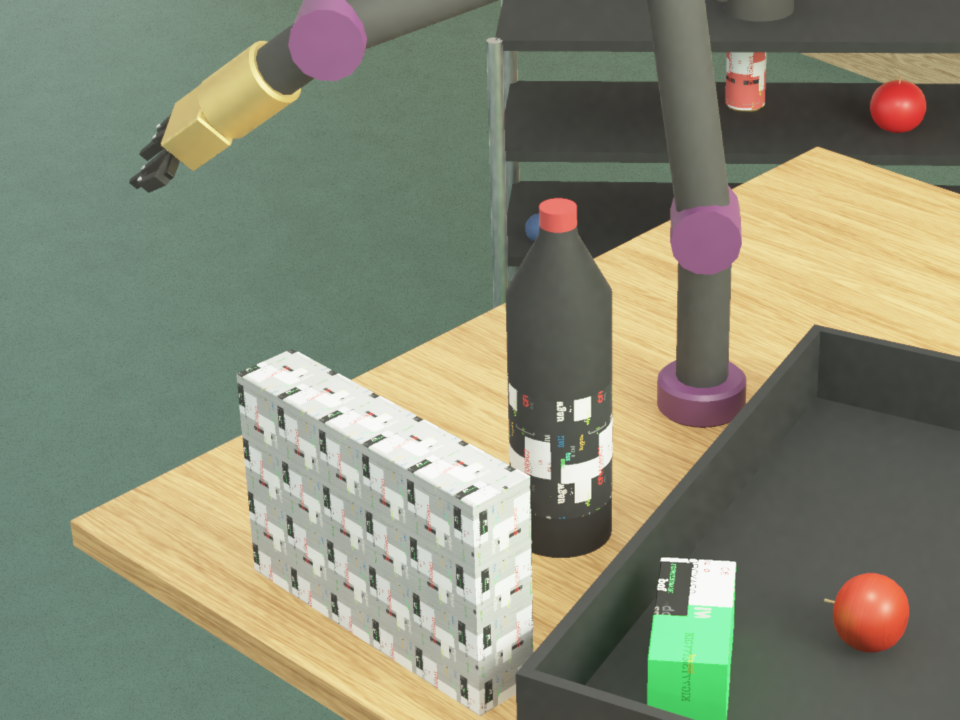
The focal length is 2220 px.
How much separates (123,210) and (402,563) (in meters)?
2.644

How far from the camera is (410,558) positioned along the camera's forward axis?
1705 millimetres

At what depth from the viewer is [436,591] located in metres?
1.695

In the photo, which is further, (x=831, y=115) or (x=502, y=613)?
(x=831, y=115)

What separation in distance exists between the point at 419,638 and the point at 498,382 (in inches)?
18.61

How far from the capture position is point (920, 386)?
2.054 meters

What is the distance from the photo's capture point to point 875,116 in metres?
2.900

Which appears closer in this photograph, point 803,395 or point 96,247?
point 803,395

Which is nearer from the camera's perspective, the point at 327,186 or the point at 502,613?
the point at 502,613

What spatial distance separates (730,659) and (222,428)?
1894 mm

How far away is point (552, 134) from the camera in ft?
9.654

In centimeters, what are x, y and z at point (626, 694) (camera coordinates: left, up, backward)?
(-11.4, -26.0, -172.8)

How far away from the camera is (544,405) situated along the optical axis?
182.6cm

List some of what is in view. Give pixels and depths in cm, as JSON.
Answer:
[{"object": "box", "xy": [692, 638], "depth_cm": 167.4}]

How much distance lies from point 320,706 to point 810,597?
1.205 metres

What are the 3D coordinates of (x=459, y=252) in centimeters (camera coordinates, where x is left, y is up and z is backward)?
(3.7, 19.6, -405.2)

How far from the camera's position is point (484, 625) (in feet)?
5.501

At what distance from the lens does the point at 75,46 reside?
500.8 centimetres
